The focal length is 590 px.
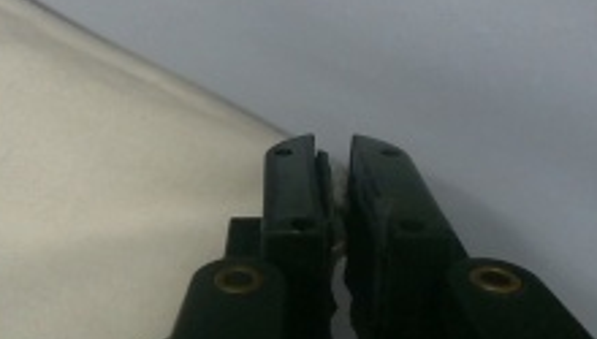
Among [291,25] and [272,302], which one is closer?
[272,302]

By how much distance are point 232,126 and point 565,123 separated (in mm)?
77

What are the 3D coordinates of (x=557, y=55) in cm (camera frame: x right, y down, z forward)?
(6.3, -2.8, 14.5)

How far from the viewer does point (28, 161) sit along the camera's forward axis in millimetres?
117

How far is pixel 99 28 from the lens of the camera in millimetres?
148

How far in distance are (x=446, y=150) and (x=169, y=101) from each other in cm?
6.4

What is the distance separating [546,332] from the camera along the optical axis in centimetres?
6.4

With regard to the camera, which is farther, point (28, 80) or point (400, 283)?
point (28, 80)

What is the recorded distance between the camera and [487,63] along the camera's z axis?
0.472ft

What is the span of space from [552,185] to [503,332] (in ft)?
0.252

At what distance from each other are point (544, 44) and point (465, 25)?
1.9cm

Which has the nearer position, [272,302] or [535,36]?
[272,302]

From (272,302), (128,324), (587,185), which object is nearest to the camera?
(272,302)

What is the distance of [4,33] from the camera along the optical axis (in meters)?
0.147

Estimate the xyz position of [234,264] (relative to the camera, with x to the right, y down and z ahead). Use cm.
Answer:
(-0.8, 1.2, 7.5)

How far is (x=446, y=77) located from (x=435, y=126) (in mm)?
14

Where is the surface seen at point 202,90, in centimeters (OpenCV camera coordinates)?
(-2.3, -1.9, 14.0)

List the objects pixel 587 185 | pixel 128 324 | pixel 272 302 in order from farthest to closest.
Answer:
pixel 587 185
pixel 128 324
pixel 272 302

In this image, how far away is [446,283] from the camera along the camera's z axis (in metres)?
0.073

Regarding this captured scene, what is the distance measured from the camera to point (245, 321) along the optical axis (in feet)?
0.216

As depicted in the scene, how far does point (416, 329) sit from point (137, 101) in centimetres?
8.2

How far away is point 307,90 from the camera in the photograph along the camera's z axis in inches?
5.55

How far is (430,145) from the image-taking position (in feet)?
0.446
